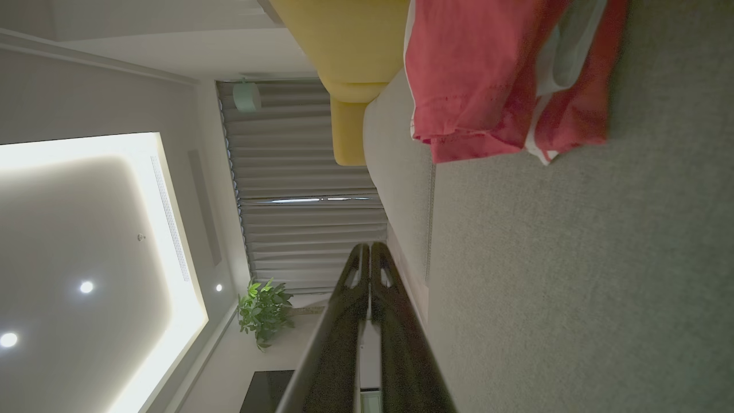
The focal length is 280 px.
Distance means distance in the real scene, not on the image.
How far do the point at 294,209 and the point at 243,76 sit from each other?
1628 mm

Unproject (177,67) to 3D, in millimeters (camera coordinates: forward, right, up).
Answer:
(2415, -1671, 1415)

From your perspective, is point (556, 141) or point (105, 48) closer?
point (556, 141)

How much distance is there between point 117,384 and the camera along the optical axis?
2.05 m

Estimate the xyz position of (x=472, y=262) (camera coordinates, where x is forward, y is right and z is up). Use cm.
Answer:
(25.8, 9.5, -3.0)

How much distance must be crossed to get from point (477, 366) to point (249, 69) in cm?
311.8

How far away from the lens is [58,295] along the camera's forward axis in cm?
164.0

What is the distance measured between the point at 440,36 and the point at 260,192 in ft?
12.65

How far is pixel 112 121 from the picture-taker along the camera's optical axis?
2106mm

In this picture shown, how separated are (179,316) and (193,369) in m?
0.56

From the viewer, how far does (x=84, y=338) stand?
5.939 feet

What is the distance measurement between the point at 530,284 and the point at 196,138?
389.1 centimetres

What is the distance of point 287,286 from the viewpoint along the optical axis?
4171 mm

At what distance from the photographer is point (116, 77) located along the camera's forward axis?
213.2 cm

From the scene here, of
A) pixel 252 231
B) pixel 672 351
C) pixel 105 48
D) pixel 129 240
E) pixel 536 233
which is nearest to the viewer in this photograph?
pixel 672 351

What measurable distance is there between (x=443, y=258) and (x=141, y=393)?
3.00 metres

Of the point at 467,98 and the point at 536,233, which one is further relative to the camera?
the point at 536,233

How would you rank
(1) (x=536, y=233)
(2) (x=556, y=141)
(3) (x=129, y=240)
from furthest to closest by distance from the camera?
(3) (x=129, y=240), (1) (x=536, y=233), (2) (x=556, y=141)

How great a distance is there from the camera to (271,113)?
337.5 cm

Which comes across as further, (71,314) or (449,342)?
(71,314)

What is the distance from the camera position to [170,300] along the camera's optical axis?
2.71m

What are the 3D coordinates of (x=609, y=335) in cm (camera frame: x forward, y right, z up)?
(12.6, 11.1, -4.9)

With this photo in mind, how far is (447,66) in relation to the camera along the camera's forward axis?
14.1 centimetres
